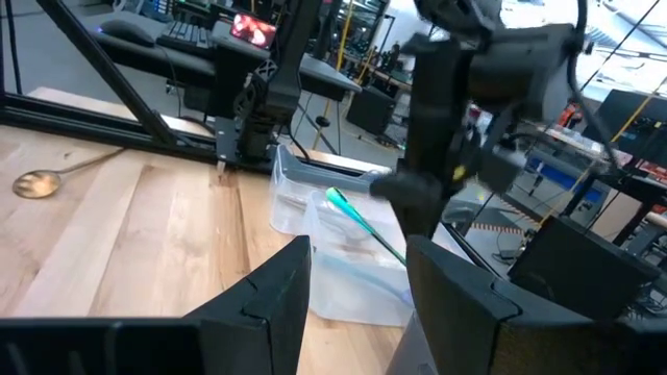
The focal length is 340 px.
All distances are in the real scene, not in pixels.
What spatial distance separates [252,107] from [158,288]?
1.052ft

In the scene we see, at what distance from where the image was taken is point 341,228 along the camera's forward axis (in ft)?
1.61

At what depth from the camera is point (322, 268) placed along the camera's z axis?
425 mm

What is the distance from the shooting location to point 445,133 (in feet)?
1.03

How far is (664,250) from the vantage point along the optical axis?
251.4 cm

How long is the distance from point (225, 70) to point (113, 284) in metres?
0.76

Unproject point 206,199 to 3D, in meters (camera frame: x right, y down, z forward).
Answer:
(-0.173, 0.014, 0.469)

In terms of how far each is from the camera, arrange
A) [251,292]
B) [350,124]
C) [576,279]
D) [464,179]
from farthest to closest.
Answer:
[350,124], [576,279], [464,179], [251,292]

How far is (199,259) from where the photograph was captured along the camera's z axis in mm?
363

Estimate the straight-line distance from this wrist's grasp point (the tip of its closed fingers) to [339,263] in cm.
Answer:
34.6

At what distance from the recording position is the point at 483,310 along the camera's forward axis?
0.214ft

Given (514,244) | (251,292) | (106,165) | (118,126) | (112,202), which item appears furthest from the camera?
(514,244)

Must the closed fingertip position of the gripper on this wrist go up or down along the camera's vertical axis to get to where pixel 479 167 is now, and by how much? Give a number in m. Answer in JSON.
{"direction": "up", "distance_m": 0.039}

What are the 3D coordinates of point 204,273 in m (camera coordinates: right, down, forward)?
(-0.132, 0.088, 0.350)

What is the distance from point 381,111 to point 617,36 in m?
2.70

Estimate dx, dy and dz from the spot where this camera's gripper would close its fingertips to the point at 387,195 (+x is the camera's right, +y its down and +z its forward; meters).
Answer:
(0.038, -0.013, 0.189)

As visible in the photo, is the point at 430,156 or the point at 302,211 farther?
the point at 302,211

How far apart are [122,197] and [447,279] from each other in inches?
17.02

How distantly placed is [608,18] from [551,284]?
11.122 ft

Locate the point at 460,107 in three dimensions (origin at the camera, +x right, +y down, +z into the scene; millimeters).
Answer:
(117, -74, 307)

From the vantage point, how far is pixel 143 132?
533mm

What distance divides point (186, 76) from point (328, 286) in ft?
2.47

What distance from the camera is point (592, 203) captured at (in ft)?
9.71

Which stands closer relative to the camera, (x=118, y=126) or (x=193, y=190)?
(x=193, y=190)

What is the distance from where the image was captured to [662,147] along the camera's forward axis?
259.3 cm

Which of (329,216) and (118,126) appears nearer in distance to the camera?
(329,216)

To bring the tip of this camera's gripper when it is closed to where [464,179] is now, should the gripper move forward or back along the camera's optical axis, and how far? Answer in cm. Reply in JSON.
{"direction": "forward", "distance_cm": 21.2}
